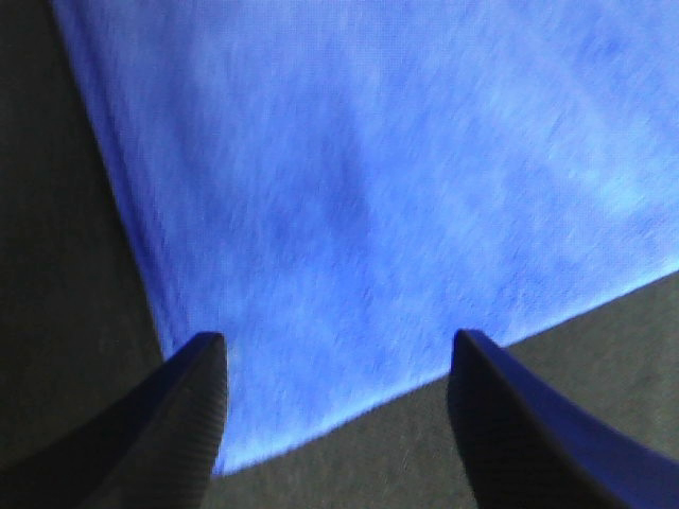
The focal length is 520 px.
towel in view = yep
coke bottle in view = nope
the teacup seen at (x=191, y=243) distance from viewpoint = can't see any teacup
